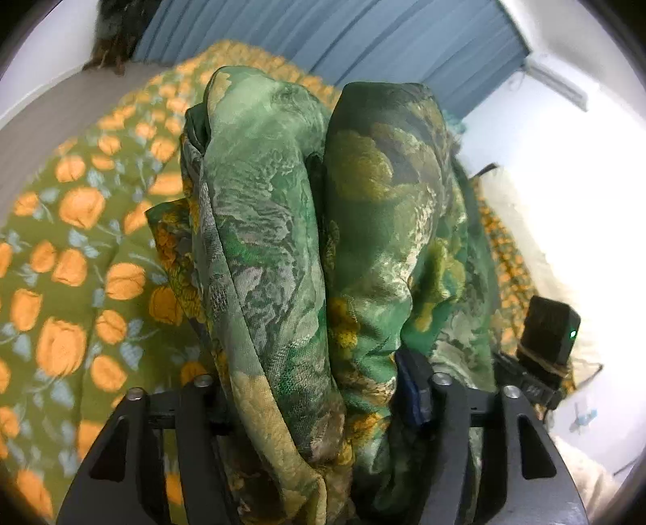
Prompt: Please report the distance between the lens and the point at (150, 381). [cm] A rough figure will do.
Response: 15 centimeters

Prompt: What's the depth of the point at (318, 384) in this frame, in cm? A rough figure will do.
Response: 7 centimeters

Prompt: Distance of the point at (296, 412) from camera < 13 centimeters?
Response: yes

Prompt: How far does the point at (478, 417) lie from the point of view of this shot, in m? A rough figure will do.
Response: 0.06 meters

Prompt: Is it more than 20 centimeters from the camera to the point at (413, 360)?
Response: no

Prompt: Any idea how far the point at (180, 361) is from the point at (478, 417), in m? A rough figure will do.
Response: 0.20 meters

